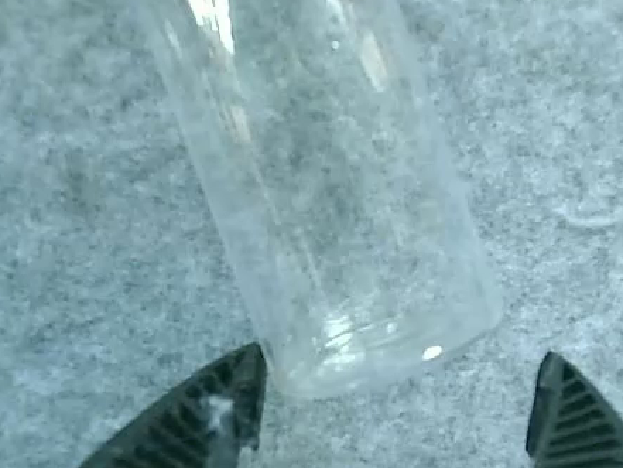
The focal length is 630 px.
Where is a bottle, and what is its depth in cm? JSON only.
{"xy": [279, 38], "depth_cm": 12.9}
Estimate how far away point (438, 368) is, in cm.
13.6
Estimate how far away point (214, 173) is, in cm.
12.6
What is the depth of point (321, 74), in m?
0.131
